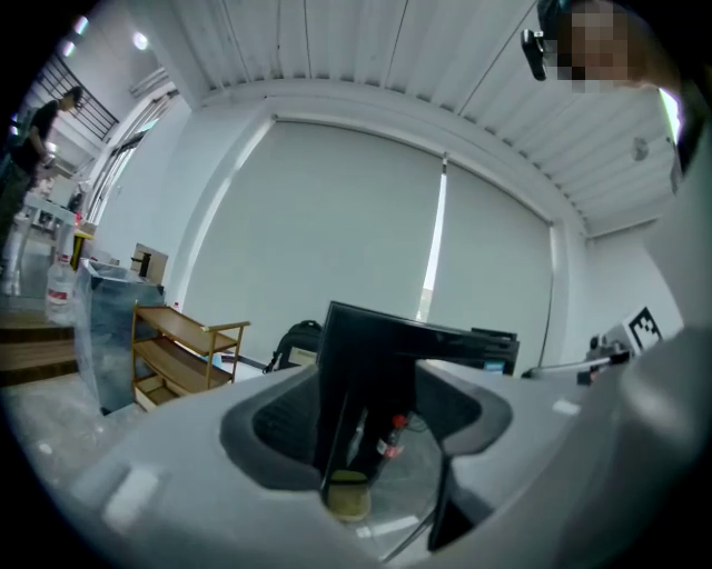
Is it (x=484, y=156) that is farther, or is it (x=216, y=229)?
(x=484, y=156)

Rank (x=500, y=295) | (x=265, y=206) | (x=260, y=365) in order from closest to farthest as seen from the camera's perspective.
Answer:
(x=260, y=365) < (x=265, y=206) < (x=500, y=295)

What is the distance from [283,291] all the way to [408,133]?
1.830 meters

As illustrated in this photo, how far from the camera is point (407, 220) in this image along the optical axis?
127.3 centimetres

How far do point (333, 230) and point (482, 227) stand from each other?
1.368m

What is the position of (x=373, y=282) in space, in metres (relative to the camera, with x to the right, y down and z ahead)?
(0.086, -0.001, 1.190)

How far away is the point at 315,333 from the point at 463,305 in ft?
3.774

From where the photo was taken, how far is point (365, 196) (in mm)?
1259

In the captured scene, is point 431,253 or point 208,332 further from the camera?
point 431,253

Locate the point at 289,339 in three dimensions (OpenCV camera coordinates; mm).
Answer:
(-412, 328, 900)

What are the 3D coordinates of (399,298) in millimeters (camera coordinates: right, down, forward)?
(282, 113, 1198)

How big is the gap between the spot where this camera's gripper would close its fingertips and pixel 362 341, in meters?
0.092

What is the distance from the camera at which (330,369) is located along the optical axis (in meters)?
0.191

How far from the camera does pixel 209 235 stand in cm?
106.2

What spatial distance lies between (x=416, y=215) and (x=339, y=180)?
0.694 metres

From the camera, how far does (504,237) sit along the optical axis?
1.373 meters

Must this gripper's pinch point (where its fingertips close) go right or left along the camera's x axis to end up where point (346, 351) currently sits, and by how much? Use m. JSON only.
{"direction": "left", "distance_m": 0.026}

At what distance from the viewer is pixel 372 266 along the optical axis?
47.29 inches

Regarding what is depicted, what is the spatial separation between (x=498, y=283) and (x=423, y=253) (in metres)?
0.834

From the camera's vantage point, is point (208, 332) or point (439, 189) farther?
point (439, 189)

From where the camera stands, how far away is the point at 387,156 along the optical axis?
1336mm

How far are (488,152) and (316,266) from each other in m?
2.054

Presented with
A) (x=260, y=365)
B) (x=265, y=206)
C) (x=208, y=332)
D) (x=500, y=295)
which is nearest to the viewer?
(x=208, y=332)

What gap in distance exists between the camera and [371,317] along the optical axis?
0.665ft

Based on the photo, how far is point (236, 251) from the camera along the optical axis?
1086 mm

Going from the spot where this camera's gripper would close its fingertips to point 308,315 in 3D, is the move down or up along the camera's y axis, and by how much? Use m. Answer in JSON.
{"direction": "down", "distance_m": 0.168}

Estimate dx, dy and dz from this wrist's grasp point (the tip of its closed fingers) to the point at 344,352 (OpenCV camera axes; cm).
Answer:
(-2.8, 3.2, 8.5)
